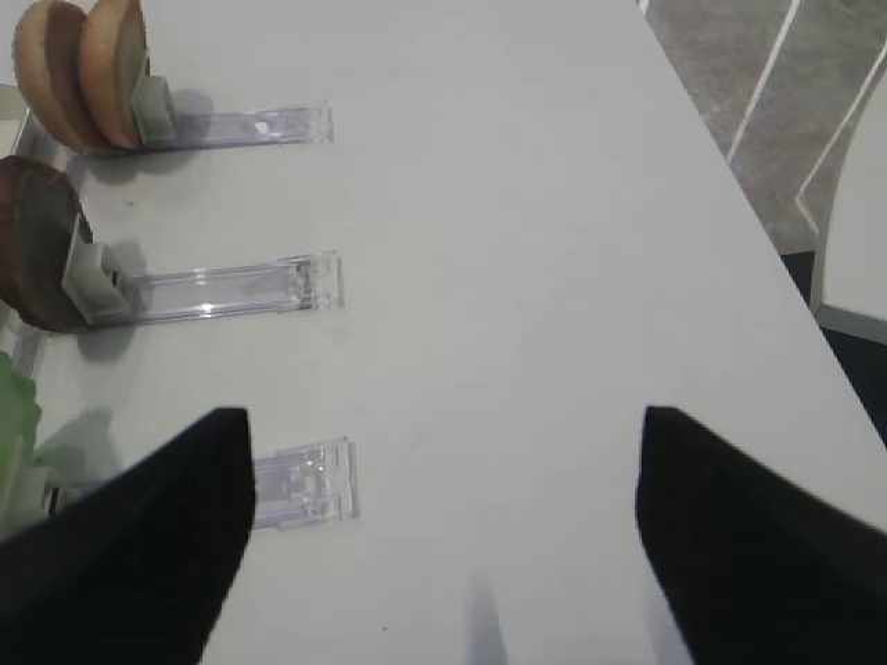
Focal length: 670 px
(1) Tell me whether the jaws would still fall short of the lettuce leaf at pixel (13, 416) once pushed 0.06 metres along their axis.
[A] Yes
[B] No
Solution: A
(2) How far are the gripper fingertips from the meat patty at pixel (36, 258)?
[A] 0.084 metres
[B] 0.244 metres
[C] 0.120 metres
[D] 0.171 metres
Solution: B
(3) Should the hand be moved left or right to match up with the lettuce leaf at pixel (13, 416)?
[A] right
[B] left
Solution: B
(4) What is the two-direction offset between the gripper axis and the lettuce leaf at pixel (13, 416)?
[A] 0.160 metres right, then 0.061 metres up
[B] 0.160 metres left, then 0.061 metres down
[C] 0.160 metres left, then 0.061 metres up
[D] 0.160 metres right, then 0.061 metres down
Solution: B
